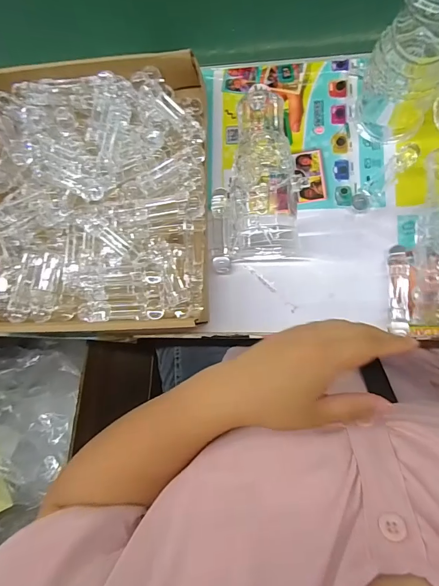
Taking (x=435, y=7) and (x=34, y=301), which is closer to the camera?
(x=435, y=7)

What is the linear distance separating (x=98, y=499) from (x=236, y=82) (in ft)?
1.51

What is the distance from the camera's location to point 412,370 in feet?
1.50

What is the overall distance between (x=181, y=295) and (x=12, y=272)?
199 millimetres

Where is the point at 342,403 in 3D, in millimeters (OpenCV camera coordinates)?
(90, 79, 257)

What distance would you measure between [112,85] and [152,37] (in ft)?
1.93

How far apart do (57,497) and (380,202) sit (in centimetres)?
43.2

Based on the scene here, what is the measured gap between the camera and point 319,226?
405mm

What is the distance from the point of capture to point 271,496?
0.754 ft

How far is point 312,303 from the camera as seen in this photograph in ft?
1.32

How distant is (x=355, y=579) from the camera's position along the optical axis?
7.44 inches

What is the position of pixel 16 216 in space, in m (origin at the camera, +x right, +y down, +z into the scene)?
(-0.230, -0.089, 0.427)

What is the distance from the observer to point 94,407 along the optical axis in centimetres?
60.7

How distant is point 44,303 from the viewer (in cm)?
43.2

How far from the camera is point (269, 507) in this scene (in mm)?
225

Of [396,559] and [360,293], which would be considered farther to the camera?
[360,293]

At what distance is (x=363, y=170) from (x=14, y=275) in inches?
16.64

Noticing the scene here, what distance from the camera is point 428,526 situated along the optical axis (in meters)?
0.20

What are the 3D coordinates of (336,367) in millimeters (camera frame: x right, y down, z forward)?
(86, 53, 256)

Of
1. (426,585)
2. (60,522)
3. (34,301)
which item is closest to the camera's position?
(426,585)

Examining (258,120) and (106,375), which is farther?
(106,375)

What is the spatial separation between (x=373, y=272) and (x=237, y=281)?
15.5 cm

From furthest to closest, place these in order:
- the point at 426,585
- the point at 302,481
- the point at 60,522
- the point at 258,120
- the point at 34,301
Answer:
the point at 34,301, the point at 258,120, the point at 60,522, the point at 302,481, the point at 426,585
